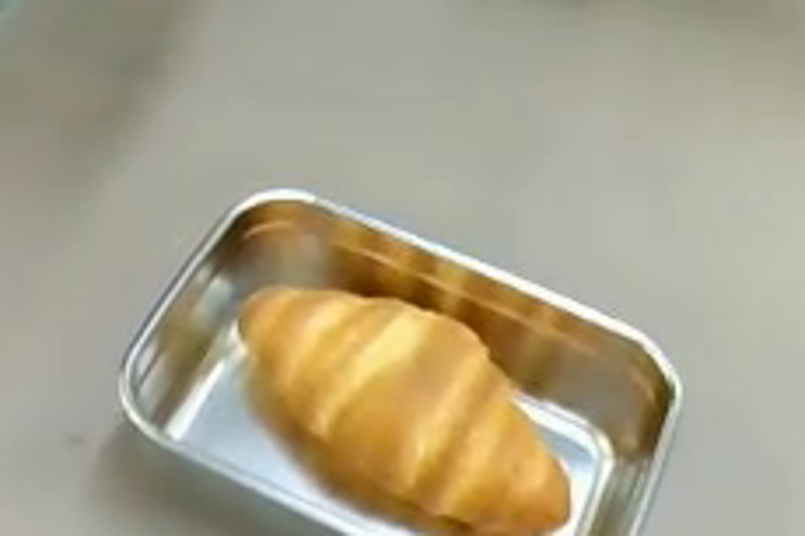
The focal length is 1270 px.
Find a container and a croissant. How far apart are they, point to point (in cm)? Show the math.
Container: pixel (600, 390), depth ≈ 47.9 cm
Croissant: pixel (383, 390), depth ≈ 45.8 cm
Offset in the image plane ≈ 8.7 cm
Depth offset = 47.9 - 45.8 = 2.1 cm
Total distance = √(offset in the image plane² + depth offset²) = √(8.7² + 2.1²) = 8.9 cm
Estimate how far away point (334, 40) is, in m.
0.618
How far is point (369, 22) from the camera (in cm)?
62.7
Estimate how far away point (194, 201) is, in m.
0.551
